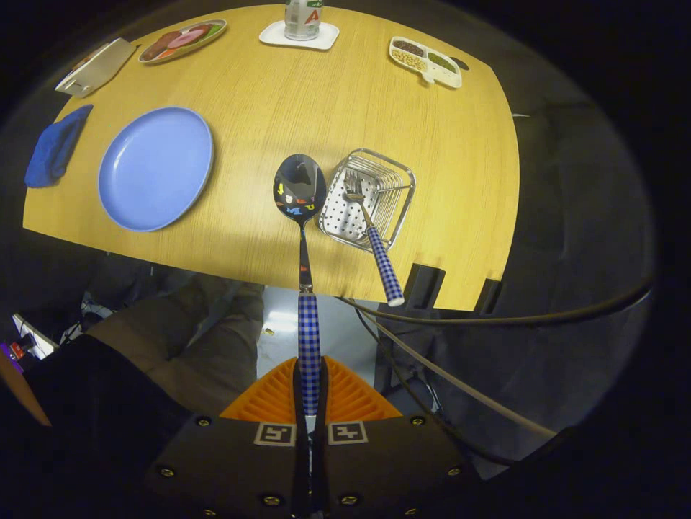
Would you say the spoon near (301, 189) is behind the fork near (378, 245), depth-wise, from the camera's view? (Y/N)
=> N.
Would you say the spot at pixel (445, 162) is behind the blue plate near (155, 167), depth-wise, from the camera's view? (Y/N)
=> Y.
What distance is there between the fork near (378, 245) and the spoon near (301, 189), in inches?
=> About 3.5 in.
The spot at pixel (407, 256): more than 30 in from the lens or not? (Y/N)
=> N.
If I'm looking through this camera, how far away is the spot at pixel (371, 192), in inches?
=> About 12.1 in.
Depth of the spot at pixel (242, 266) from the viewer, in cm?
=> About 30.2 cm.
